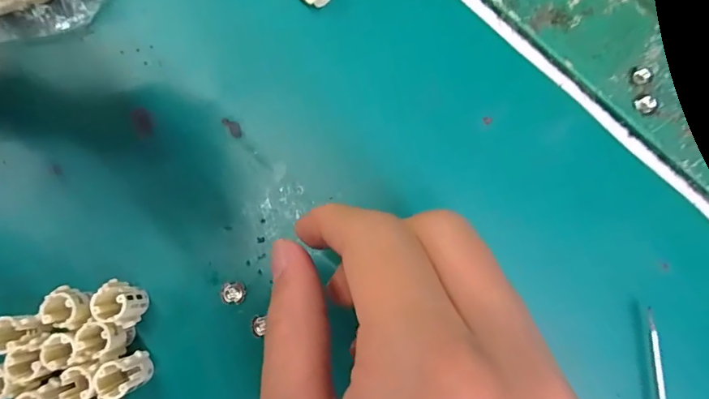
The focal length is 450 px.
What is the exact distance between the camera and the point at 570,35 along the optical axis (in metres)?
0.214

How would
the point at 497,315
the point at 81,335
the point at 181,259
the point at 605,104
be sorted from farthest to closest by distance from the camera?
1. the point at 181,259
2. the point at 605,104
3. the point at 81,335
4. the point at 497,315

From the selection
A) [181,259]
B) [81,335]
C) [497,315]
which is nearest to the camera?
[497,315]

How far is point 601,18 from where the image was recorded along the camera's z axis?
214mm

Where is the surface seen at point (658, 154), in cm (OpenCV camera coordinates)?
(13.7, -2.0, 20.5)

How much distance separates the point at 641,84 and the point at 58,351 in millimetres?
276

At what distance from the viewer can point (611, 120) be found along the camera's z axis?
209 mm

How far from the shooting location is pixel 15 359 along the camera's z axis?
0.182 meters

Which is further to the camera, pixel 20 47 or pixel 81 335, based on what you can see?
pixel 20 47

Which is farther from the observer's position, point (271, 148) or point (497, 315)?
point (271, 148)

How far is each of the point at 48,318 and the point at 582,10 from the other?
0.271 meters

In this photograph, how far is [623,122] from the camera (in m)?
0.207

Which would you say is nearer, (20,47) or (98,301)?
(98,301)

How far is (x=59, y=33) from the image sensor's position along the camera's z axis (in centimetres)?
22.3

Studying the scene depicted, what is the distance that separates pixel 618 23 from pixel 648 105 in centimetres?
4.2

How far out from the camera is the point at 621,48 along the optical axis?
210 millimetres

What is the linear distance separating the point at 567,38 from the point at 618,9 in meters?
0.028

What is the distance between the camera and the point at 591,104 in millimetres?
210

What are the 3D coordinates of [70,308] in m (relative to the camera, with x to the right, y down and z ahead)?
(-0.115, 0.044, 0.184)

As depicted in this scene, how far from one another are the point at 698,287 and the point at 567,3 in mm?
141

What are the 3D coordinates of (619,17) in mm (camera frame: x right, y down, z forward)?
(125, -86, 214)

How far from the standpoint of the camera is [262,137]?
0.245 metres
